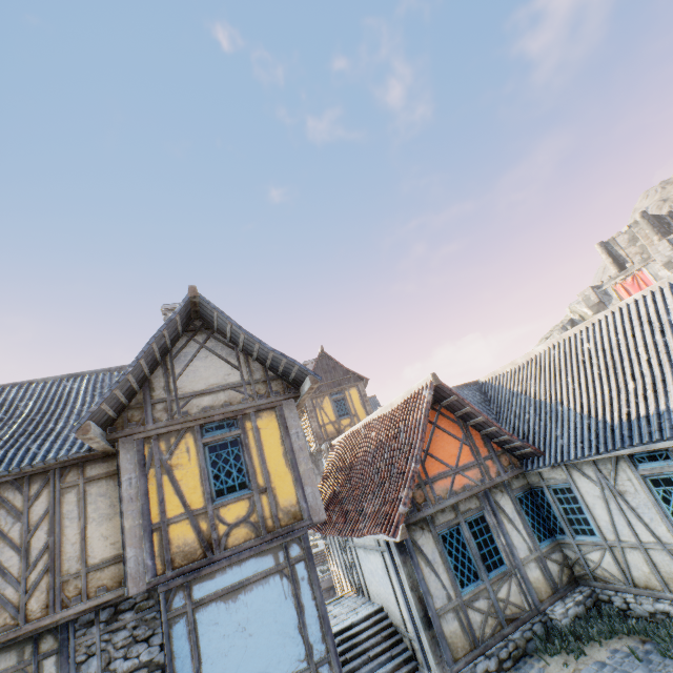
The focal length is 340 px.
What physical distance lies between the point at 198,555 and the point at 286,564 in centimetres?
183

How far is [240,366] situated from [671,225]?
5133 cm

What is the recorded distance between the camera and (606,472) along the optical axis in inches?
305

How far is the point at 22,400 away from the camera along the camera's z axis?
923cm

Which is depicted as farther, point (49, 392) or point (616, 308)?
point (49, 392)

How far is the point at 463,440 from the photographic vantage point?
9055 mm

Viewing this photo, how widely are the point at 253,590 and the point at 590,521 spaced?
26.4 ft

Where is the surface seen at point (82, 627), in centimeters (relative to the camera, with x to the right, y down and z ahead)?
(-526, 602, 697)

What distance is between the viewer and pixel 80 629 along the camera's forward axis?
6.95 meters

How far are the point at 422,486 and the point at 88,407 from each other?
895 centimetres

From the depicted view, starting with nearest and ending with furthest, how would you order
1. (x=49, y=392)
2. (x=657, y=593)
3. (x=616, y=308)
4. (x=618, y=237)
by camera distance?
(x=657, y=593), (x=616, y=308), (x=49, y=392), (x=618, y=237)

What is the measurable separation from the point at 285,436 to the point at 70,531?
4.84m

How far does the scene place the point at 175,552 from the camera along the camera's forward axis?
6.82m

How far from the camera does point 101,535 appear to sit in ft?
23.9

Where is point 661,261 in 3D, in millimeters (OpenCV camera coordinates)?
(30391, -7021, 31422)

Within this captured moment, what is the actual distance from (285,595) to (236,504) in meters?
2.08

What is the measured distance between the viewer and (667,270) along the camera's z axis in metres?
31.4

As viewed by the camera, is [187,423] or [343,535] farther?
[343,535]

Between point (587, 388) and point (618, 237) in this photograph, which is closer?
point (587, 388)

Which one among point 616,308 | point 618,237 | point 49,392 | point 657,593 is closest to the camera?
point 657,593

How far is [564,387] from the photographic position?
30.4 ft

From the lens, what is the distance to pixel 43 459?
7.17m

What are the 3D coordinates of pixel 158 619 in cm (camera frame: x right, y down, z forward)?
(-390, 620, 736)
